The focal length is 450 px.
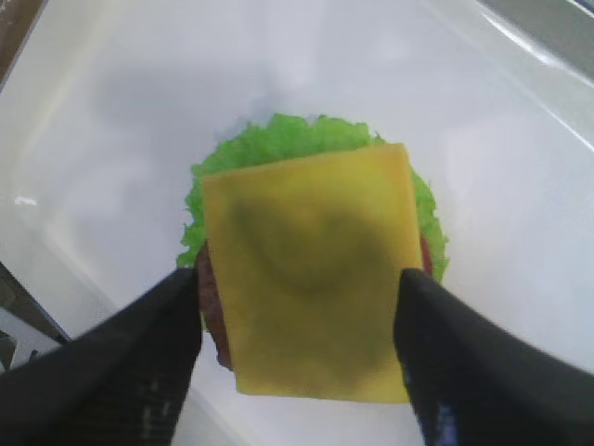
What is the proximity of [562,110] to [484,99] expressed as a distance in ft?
0.095

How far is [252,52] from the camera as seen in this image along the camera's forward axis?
0.217 metres

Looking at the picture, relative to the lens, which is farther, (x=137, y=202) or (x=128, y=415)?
(x=137, y=202)

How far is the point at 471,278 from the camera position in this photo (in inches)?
7.67

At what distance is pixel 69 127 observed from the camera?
0.255 metres

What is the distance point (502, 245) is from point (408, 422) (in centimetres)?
9.1

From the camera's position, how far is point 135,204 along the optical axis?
24.5cm

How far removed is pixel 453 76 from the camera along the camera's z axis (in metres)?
0.191

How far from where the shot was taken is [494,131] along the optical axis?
0.615 feet

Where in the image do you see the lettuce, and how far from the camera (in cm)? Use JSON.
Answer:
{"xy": [305, 130], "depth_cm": 19.3}

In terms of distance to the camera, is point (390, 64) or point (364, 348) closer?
point (364, 348)

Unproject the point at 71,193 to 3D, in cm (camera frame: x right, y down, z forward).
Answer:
(-12.9, -0.9, 25.8)

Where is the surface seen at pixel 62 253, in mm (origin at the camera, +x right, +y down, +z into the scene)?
(-136, 25, 263)

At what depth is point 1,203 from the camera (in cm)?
26.6

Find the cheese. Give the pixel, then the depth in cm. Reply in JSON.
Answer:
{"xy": [316, 269], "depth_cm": 16.9}

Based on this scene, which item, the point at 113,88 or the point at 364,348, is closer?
the point at 364,348

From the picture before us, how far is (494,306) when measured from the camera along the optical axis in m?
0.193

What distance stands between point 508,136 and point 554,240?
0.046 meters

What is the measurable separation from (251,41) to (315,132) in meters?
0.061
